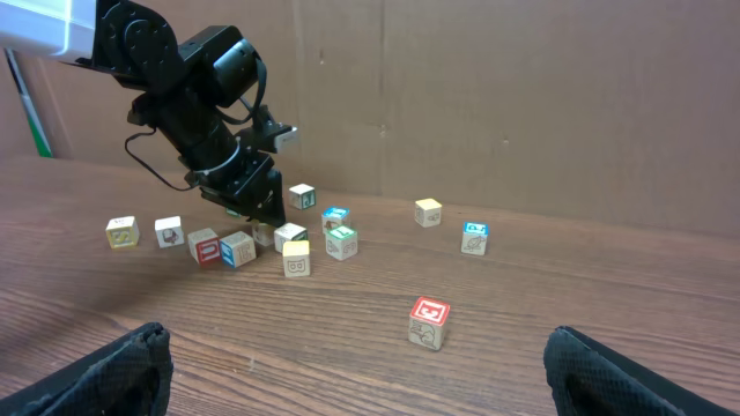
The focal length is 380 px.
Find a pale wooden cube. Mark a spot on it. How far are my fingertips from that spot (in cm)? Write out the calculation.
Where the fingertips would meet: at (365, 344), depth ~ 9.5 cm
Pale wooden cube: at (121, 230), depth ~ 48.8 cm
Ahead = object depth - fingertip depth = 48.8 - 9.5 = 39.3 cm
Right of the fingertips ~ -32.1 cm
Down from the fingertips ~ -0.3 cm
Total distance = sqrt(ahead**2 + right**2 + down**2) = sqrt(39.3**2 + (-32.1)**2 + (-0.3)**2) = 50.7 cm
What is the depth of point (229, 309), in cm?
38.6
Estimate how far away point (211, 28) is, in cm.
38.1
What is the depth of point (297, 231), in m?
0.476
